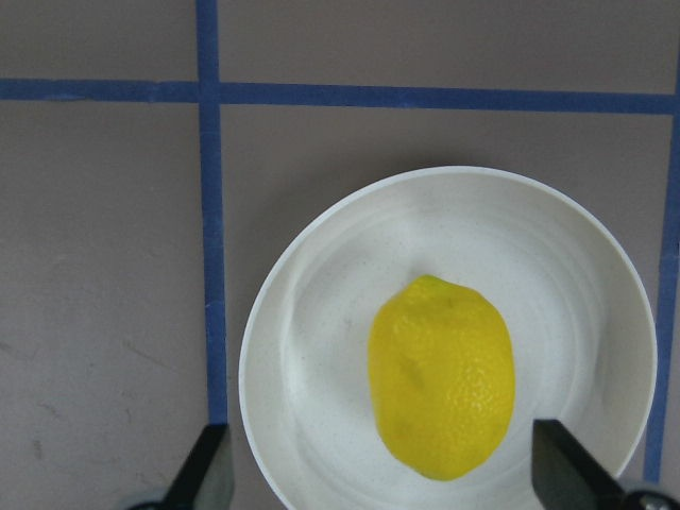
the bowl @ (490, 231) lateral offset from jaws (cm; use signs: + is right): 6.1
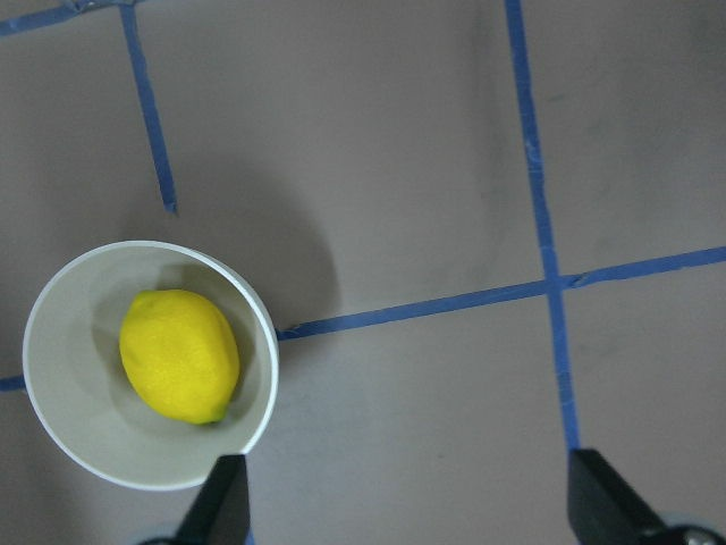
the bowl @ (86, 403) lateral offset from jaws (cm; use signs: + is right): -19.1
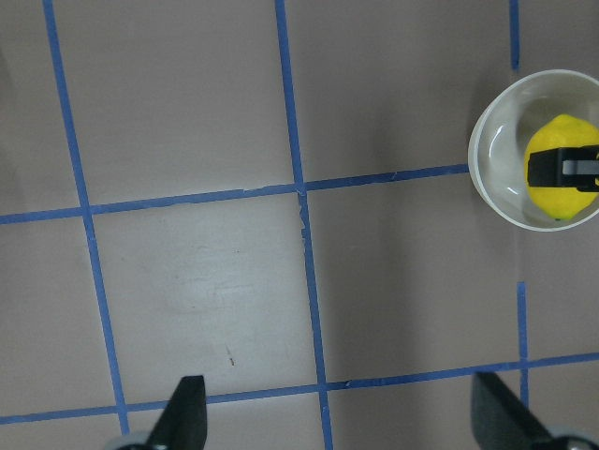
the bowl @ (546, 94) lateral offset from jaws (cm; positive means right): 24.0
